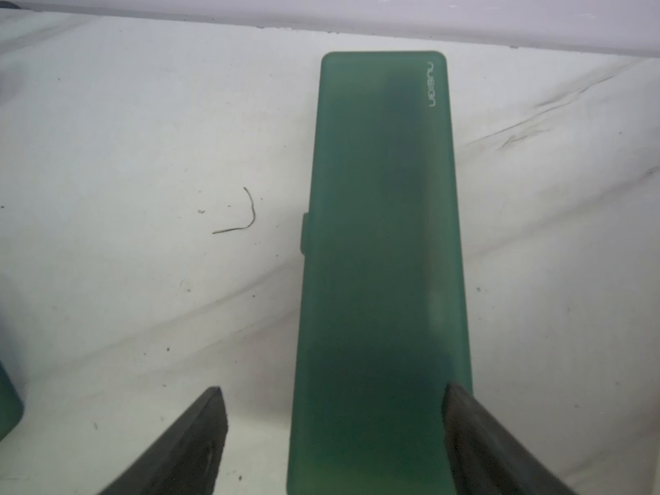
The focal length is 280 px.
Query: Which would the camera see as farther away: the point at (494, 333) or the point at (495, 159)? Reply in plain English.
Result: I think the point at (495, 159).
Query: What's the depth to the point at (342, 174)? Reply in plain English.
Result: That's 13.5 cm.
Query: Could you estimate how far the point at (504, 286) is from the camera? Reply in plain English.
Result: That's 14.0 cm.
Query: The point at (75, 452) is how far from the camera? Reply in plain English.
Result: Depth: 13.0 cm.
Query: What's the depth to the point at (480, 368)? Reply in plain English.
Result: Its depth is about 13.1 cm.
